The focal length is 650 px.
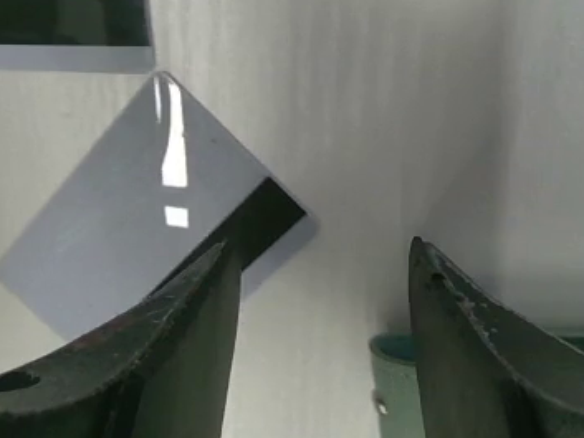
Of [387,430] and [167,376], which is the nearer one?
[167,376]

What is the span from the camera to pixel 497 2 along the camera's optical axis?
122mm

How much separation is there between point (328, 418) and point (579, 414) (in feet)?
0.428

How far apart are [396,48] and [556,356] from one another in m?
0.073

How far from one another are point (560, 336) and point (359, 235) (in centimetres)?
5.2

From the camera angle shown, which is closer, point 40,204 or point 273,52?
point 273,52

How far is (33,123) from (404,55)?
9.5 centimetres

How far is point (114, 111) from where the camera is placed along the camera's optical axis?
6.21 inches

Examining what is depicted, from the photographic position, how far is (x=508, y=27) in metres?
0.123

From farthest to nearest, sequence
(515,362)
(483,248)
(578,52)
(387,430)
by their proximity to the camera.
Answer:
(387,430) > (483,248) > (578,52) > (515,362)

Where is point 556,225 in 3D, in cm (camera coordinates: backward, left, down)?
(-13.7, -5.8, 0.1)

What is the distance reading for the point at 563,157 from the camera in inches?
5.16

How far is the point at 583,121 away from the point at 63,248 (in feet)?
0.441

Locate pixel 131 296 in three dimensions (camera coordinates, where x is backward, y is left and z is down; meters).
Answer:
(-0.180, 0.043, 0.021)

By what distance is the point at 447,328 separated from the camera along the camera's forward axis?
10.3 cm

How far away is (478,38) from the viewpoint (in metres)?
0.126

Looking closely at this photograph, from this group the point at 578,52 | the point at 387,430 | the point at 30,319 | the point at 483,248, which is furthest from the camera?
the point at 30,319

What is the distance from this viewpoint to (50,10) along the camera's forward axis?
0.497 feet

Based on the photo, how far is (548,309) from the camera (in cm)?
14.6

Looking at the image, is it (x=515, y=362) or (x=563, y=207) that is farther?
(x=563, y=207)

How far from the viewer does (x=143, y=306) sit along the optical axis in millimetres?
107

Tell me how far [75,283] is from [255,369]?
5.5cm

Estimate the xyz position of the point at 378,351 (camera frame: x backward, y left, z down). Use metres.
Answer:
(-0.156, -0.021, 0.031)
